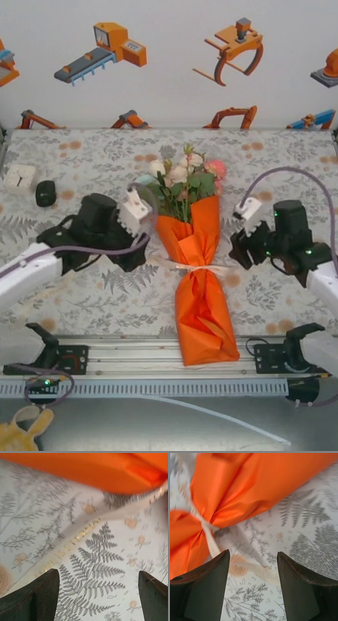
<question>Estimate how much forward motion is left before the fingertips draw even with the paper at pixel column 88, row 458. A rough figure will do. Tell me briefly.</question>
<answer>Still 5 inches.</answer>
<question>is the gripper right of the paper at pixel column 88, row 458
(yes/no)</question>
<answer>yes</answer>
